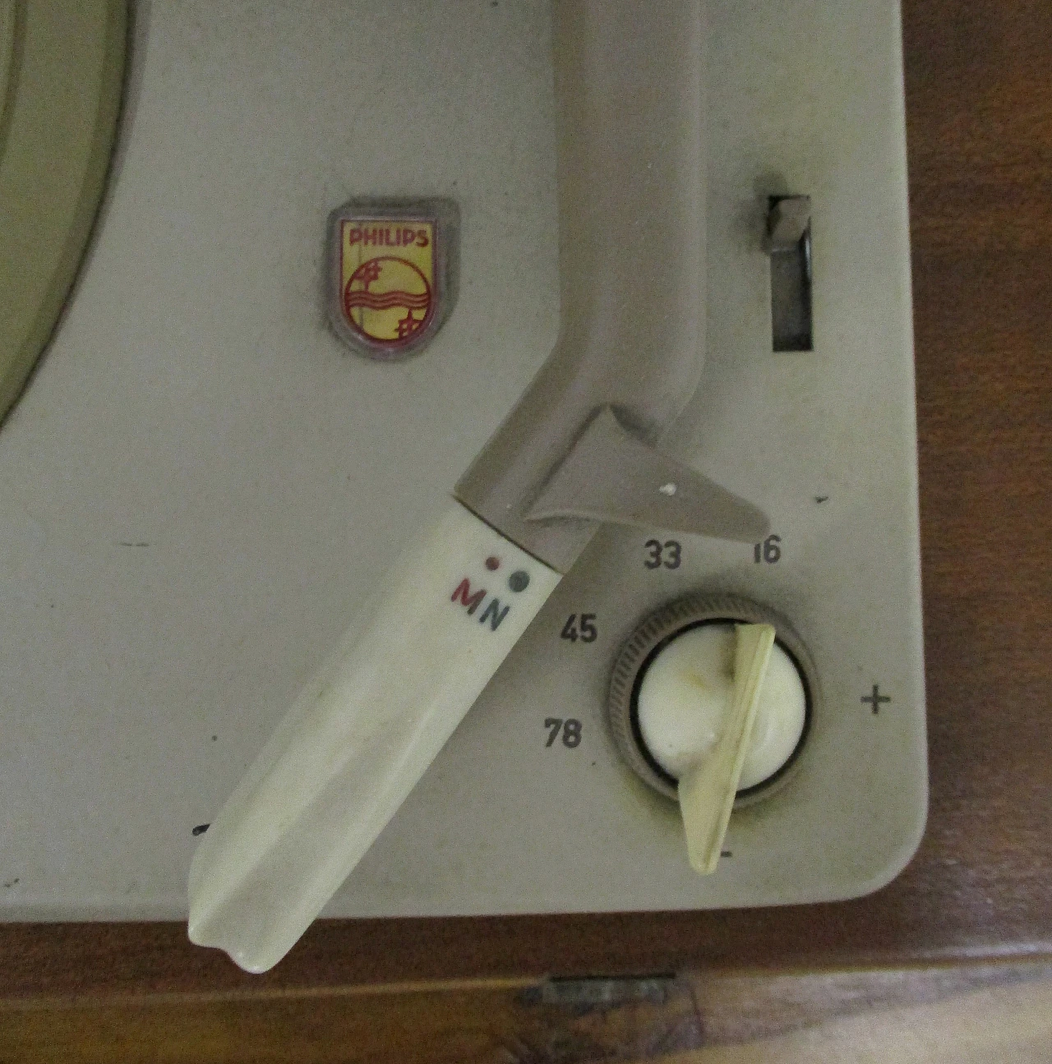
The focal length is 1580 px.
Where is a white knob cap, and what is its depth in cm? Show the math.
Location: (707, 704)
Edge pixels: (641, 685), (803, 725)
Size in pixels = √((803 - 641)² + (725 - 685)²) = 167 px
Physical size ≈ 2.5 cm
Depth = focal length · physical size / size in pixels = 1580 · 2.5 / 167 = 23.7 cm
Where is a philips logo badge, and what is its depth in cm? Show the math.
Location: (392, 274)
Edge pixels: (375, 356), (407, 201)
Size in pixels = √((407 - 375)² + (356 - 201)²) = 158 px
Physical size ≈ 2.6 cm
Depth = focal length · physical size / size in pixels = 1580 · 2.6 / 158 = 26.0 cm
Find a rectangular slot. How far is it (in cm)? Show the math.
Location: (791, 291)
Edge pixels: (791, 350), (796, 198)
Size in pixels = √((796 - 791)² + (350 - 198)²) = 152 px
Physical size ≈ 2.5 cm
Depth = focal length · physical size / size in pixels = 1580 · 2.5 / 152 = 26.0 cm
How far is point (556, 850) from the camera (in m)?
0.253
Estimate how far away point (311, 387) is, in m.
0.254
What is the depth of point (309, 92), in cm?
25.7
